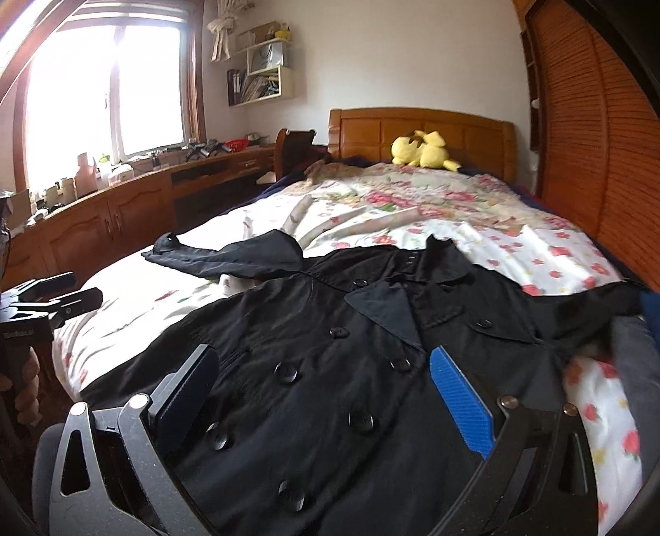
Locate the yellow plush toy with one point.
(421, 155)
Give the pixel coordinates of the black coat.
(330, 371)
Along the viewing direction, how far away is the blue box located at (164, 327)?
no blue box in view
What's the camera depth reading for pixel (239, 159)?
150.4 centimeters
